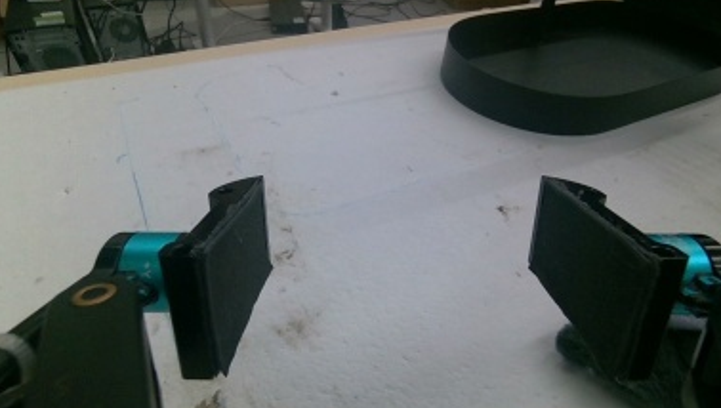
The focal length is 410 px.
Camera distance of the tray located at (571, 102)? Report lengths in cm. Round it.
27 cm or so.
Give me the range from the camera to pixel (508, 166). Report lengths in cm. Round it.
Pixel (508, 166) sits about 25 cm away.
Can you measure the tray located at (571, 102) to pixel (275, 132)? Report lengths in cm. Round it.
About 19 cm apart.
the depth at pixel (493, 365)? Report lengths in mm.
It's roughly 157 mm from the lens.
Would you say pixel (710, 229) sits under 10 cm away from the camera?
No.
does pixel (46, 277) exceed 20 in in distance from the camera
No.
